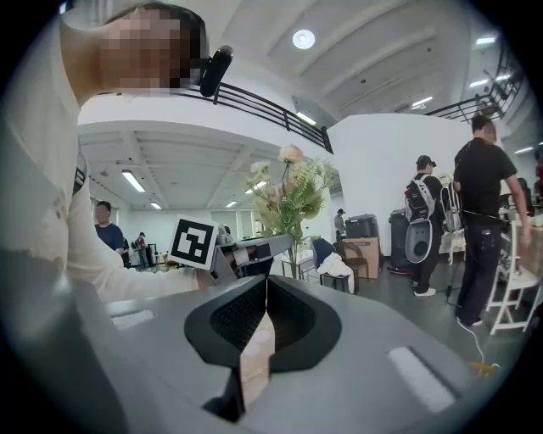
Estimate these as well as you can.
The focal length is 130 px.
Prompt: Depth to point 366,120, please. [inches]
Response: The distance from the camera to point 366,120 is 91in.

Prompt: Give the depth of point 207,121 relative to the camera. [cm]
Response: The depth of point 207,121 is 135cm.

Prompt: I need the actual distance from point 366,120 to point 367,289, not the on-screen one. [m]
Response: As the crow flies, point 366,120 to point 367,289 is 3.61m.

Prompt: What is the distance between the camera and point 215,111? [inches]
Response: Along the camera's viewing axis, point 215,111 is 56in out.

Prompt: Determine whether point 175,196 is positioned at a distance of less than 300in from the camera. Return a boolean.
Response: True

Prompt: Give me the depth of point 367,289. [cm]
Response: Point 367,289 has a depth from the camera of 142cm.

